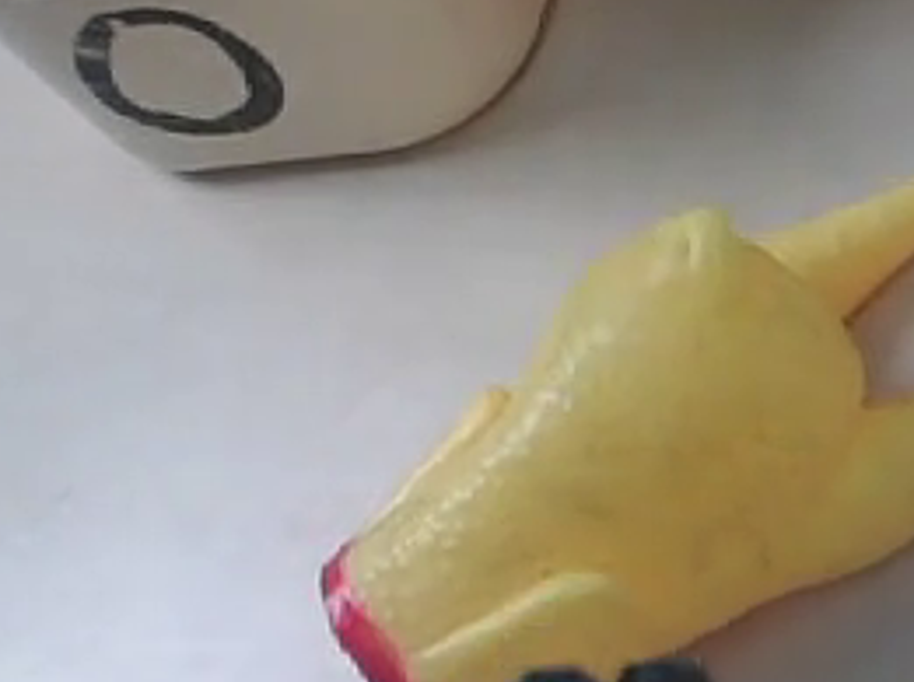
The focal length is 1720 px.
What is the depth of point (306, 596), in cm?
43.3
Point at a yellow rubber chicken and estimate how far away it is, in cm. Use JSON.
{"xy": [691, 459], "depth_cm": 35.1}
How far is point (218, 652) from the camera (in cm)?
43.5
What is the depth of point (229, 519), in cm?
45.8
